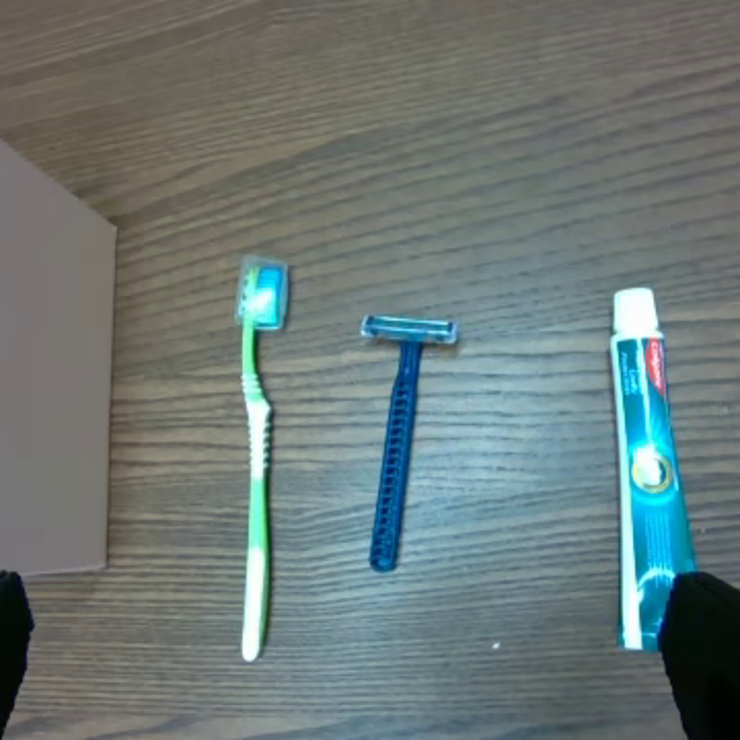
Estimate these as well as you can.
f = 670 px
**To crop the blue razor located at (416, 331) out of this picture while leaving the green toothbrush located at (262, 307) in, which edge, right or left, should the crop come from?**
Right

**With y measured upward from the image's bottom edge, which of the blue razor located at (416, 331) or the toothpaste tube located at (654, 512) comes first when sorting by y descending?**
The blue razor

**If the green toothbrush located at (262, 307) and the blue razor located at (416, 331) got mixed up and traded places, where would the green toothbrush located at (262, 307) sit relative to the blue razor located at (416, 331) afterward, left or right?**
Right

